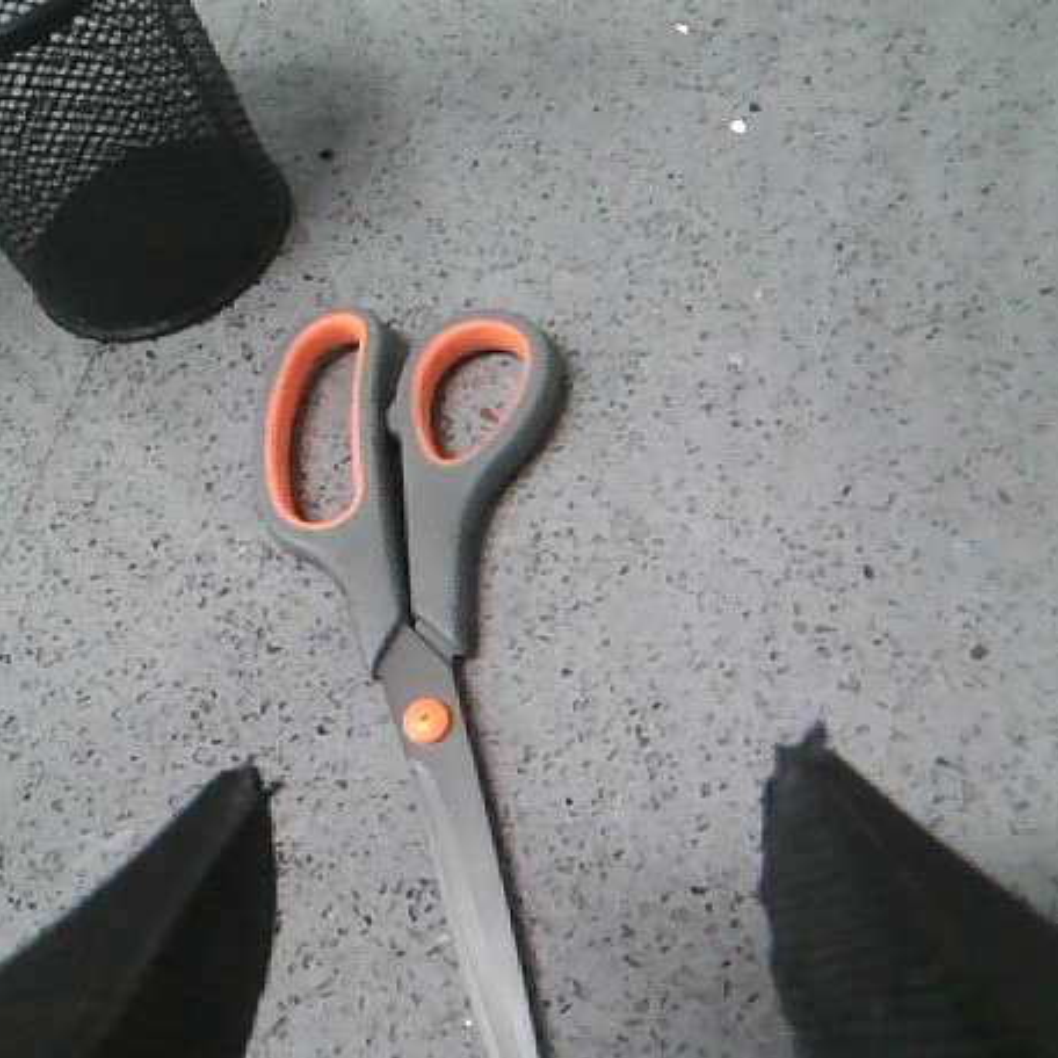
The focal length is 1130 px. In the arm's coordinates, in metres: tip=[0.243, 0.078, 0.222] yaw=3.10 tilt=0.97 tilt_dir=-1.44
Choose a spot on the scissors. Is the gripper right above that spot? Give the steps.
Scissors: at (402, 551)
Going straight down, the gripper lands at: (687, 1032)
Error right in the picture ≈ -0.053 m
Error up in the picture ≈ 0.105 m
Picture right, in the arm's axes = (cos(yaw), sin(yaw)) = (cos(3.10), sin(3.10)) = (-0.999, 0.042)
Picture up, in the arm's axes = (-sin(yaw), cos(yaw)) = (-0.042, -0.999)
Move = error right × picture right + error up × picture up = -0.053 × (-0.999, 0.042) + 0.105 × (-0.042, -0.999) = (0.049, -0.107) m
Goal = tip + move = (0.243, 0.078) + (0.049, -0.107) = (0.292, -0.029) m
Length of the move = √(0.049² + (-0.107)²) = 0.118 m
Lined up (within 0.02 m)? 0.118 ≥ 0.02, so no
